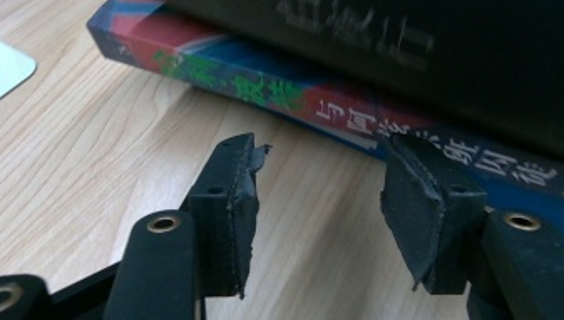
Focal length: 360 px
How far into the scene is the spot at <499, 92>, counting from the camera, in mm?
79 mm
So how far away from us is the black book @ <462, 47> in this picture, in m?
0.076 m
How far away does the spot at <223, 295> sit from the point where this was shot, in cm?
8.2 cm
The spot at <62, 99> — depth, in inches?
7.1 in
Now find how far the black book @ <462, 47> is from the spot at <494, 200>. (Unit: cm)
6.0 cm
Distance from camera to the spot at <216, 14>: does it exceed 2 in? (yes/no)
yes
